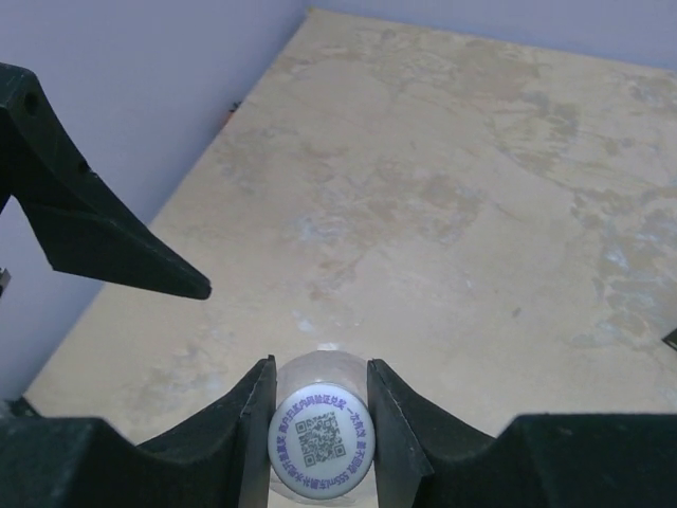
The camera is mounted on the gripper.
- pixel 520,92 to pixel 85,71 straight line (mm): 509
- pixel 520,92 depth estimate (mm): 555
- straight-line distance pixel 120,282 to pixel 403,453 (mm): 201
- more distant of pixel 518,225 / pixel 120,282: pixel 518,225
